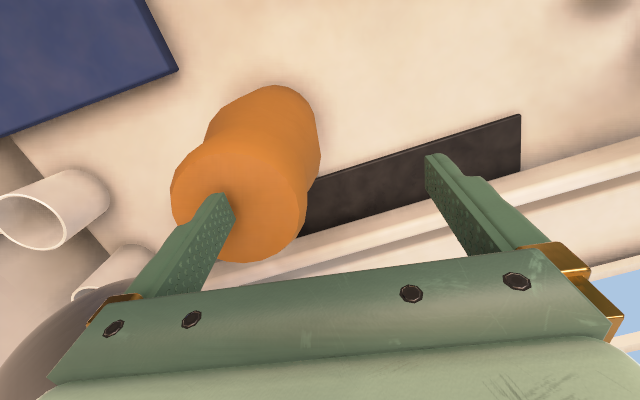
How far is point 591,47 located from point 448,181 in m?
0.49

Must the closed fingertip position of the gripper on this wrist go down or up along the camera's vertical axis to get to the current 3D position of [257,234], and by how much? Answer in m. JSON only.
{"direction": "down", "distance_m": 0.029}

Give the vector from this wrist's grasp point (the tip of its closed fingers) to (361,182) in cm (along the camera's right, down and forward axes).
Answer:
(6.9, -2.4, 30.9)

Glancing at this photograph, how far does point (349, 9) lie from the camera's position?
36.0 centimetres

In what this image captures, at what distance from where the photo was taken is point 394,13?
364 mm

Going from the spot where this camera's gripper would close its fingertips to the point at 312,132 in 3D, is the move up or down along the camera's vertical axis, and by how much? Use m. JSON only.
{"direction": "up", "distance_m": 0.060}

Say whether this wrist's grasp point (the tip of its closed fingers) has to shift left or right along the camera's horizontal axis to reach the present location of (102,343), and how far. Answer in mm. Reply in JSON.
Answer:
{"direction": "left", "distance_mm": 52}

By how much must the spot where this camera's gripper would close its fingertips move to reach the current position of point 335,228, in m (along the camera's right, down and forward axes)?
(0.025, 0.056, 0.320)

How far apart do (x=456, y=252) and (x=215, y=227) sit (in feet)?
1.76

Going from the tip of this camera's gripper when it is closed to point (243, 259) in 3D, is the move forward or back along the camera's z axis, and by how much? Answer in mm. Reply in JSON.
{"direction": "forward", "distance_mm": 36}

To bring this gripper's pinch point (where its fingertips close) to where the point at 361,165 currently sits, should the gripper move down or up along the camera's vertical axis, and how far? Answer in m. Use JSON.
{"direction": "up", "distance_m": 0.052}

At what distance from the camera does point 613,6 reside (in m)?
0.37

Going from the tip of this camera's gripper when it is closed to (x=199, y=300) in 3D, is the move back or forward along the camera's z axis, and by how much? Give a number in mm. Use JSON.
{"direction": "back", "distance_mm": 85}

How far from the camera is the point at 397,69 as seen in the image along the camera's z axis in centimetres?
39.5

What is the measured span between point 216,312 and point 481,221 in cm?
8.5

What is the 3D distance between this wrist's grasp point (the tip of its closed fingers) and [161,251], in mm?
83

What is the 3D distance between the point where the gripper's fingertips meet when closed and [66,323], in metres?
0.20

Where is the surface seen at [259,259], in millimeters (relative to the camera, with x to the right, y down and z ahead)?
(-42, 42, 189)

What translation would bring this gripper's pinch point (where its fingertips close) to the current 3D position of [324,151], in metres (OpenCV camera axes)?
(0.006, -0.074, 0.292)

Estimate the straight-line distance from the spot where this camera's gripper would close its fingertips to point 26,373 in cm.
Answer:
20.9
